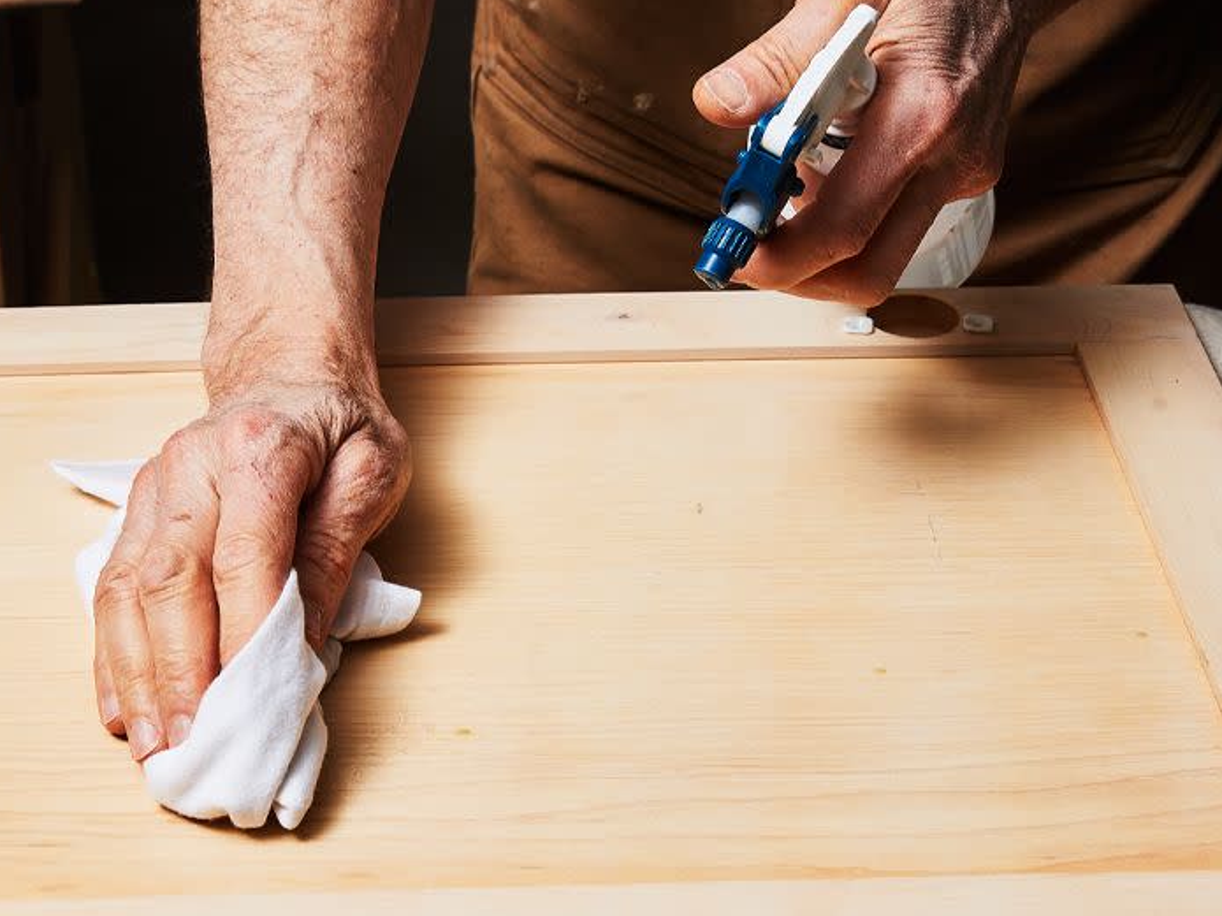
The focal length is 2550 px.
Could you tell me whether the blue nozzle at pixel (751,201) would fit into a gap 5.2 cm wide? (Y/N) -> Y
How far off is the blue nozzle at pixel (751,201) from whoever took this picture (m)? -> Somewhere near 1.018 m.
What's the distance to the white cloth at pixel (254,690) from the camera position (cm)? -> It's about 97.4 cm away.
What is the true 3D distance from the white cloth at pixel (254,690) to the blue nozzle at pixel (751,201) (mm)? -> The distance is about 276 mm.
